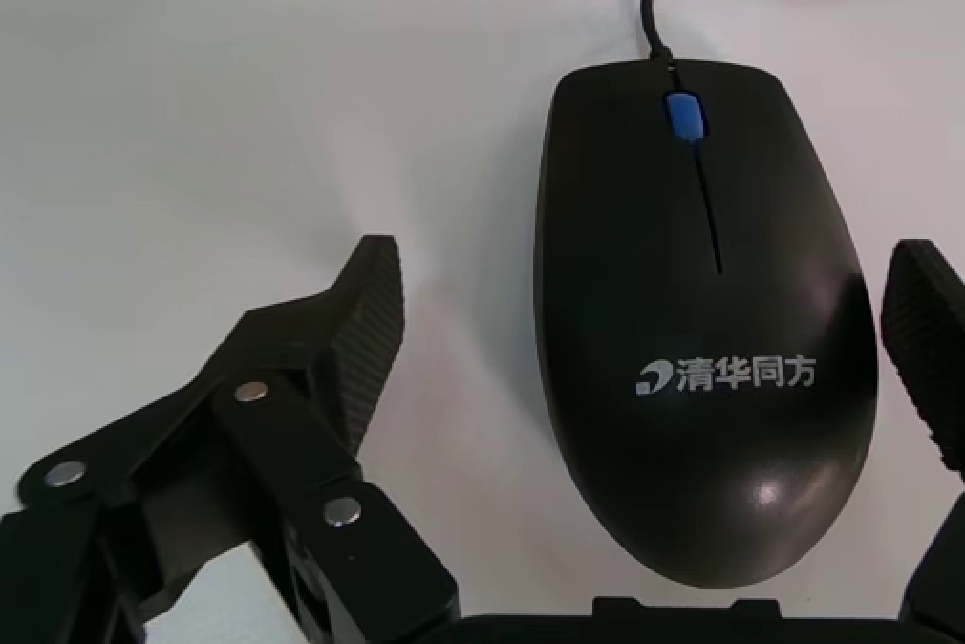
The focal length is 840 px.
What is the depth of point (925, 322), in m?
0.136
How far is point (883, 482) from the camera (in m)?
0.163
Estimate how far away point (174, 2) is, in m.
0.206
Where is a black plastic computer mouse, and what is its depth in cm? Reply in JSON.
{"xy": [698, 293], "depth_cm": 14.4}
